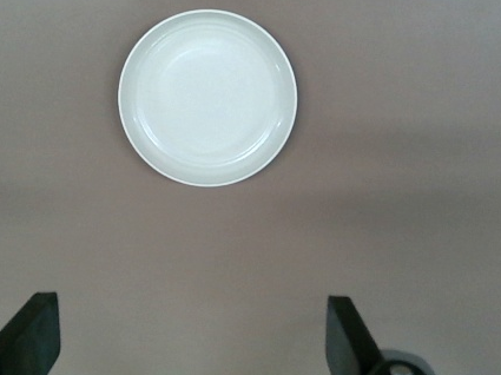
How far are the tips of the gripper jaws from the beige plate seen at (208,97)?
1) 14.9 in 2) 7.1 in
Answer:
1
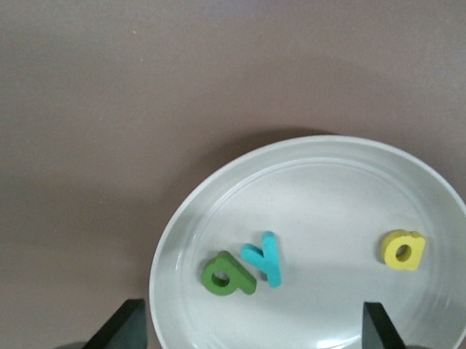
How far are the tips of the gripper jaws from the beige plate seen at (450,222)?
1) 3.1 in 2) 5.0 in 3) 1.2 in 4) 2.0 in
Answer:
2
